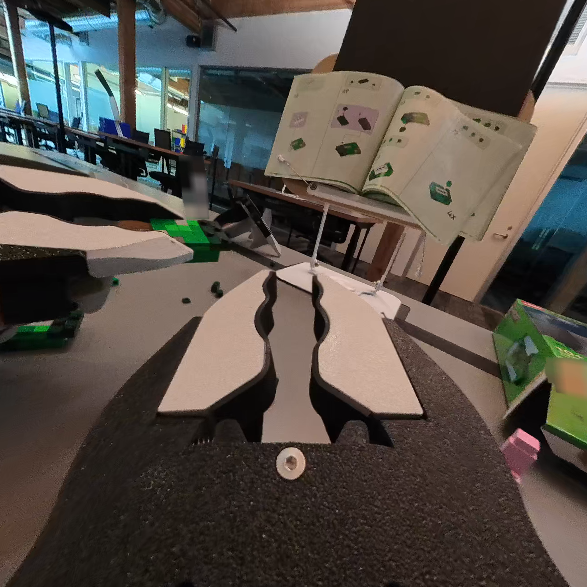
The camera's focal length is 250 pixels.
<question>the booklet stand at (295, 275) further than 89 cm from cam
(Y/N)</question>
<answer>N</answer>
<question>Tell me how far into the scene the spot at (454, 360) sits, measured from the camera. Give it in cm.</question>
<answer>about 33.8 cm</answer>
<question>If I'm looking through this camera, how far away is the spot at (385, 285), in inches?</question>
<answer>about 119.8 in</answer>
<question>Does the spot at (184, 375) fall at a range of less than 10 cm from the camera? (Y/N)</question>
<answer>Y</answer>
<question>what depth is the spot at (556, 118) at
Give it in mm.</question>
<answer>about 2536 mm</answer>
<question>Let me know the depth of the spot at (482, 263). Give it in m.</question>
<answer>about 3.135 m</answer>
